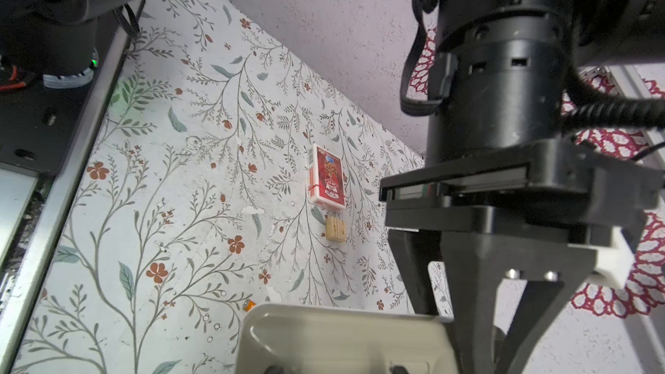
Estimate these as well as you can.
What would a ruler say the red card box @ x=328, y=177 is, lengthwise? Approx. 9 cm
Which one is less deep in the scene, the floral desk @ x=140, y=250 or the small wooden block @ x=336, y=230? The floral desk
Give me the depth of the red card box @ x=328, y=177. Approx. 41 cm
